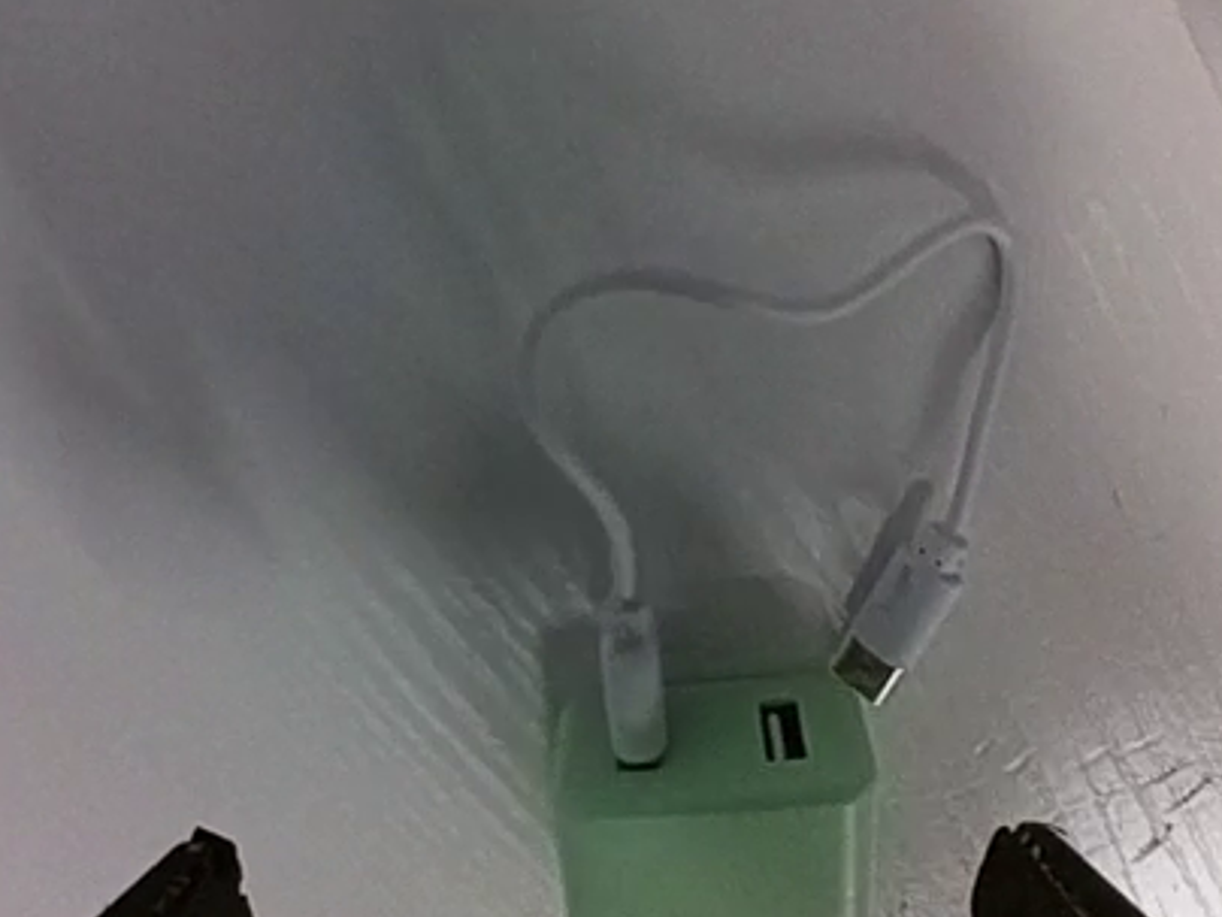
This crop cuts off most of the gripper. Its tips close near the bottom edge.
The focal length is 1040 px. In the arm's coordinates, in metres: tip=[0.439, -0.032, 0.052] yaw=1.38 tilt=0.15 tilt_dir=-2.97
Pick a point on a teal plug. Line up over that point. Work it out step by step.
Teal plug: at (715, 867)
Spot straight below the gripper: (625, 674)
Gap right in the picture ≈ 0.012 m
Gap up in the picture ≈ -0.021 m
Picture right, in the arm's axes = (cos(yaw), sin(yaw)) = (cos(1.38), sin(1.38)) = (0.190, 0.982)
Picture up, in the arm's axes = (-sin(yaw), cos(yaw)) = (-0.982, 0.190)
Move = gap right × picture right + gap up × picture up = 0.012 × (0.190, 0.982) + (-0.021) × (-0.982, 0.190) = (0.023, 0.008) m
Goal = tip + move = (0.439, -0.032) + (0.023, 0.008) = (0.462, -0.024) m
Length of the move = √(0.023² + 0.008²) = 0.024 m
Already lined up (within 0.02 m)? 0.024 ≥ 0.02, so no
